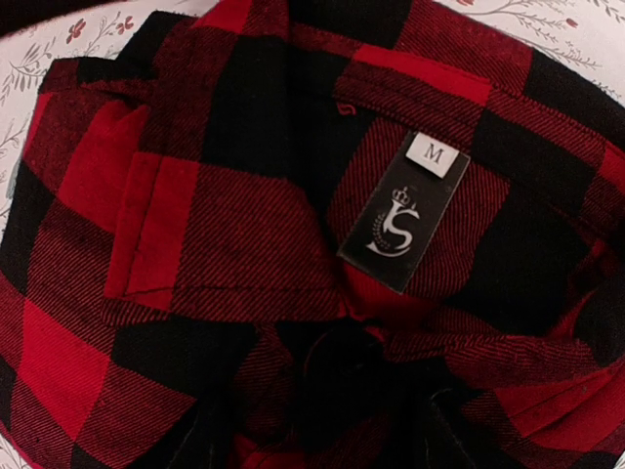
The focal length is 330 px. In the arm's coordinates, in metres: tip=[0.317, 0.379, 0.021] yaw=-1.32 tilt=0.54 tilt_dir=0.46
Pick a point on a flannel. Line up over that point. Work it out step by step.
Flannel: pixel (187, 326)
Spot straight below the gripper: (318, 403)
Offset right in the picture ≈ -0.028 m
Offset up in the picture ≈ 0.029 m
Picture right, in the arm's axes = (cos(yaw), sin(yaw)) = (cos(-1.32), sin(-1.32)) = (0.248, -0.969)
Picture up, in the arm's axes = (-sin(yaw), cos(yaw)) = (0.969, 0.248)
Move = offset right * picture right + offset up * picture up = -0.028 * (0.248, -0.969) + 0.029 * (0.969, 0.248) = (0.021, 0.034) m
Target = tip + move = (0.317, 0.379) + (0.021, 0.034) = (0.338, 0.413) m
Distance to move = sqrt(0.021^2 + 0.034^2) = 0.040 m
Lined up to begin with (within 0.02 m)? 0.040 >= 0.02, so no
